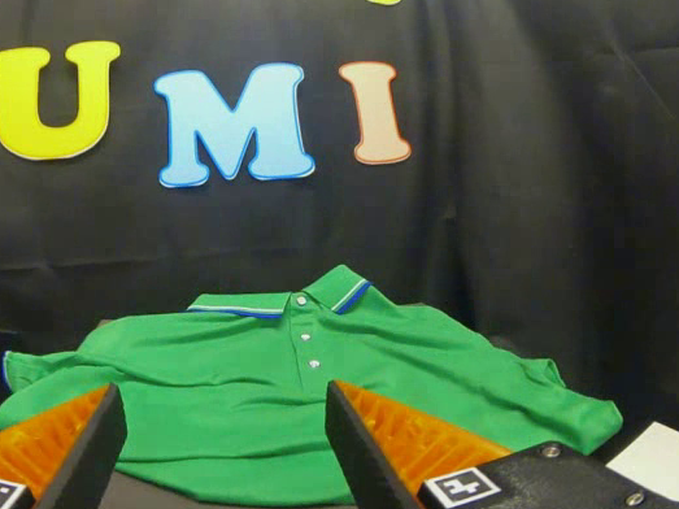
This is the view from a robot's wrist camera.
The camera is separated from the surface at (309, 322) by 15.4 inches.
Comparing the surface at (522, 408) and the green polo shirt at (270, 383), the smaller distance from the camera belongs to the surface at (522, 408).
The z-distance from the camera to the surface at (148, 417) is 9.6 inches.
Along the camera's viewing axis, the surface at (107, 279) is 33.2 inches out.
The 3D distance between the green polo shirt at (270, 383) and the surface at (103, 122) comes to 32.5 inches.
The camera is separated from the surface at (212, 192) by 35.9 inches.
